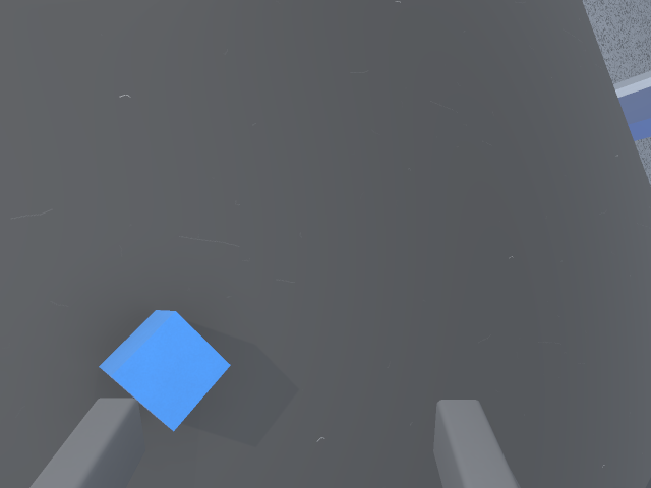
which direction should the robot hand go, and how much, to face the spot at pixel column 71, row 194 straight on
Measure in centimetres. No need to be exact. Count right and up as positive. (-10, 2)
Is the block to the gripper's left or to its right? left
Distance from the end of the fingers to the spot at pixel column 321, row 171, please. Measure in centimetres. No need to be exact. 20
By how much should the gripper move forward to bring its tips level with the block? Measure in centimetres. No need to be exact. 8
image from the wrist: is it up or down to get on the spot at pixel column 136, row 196 up
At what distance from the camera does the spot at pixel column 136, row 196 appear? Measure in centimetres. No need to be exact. 22
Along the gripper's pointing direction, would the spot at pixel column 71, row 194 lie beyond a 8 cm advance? yes
